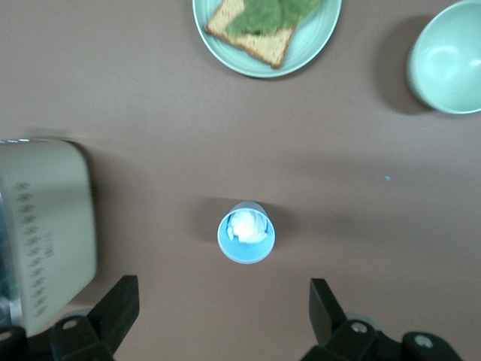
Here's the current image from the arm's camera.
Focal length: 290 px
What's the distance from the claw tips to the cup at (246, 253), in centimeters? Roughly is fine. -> 26 cm
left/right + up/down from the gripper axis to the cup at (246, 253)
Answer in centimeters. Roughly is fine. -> right by 1 cm, down by 6 cm
